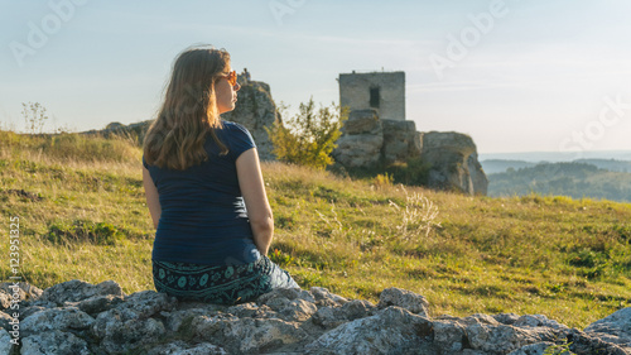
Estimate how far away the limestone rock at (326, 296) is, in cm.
367.4
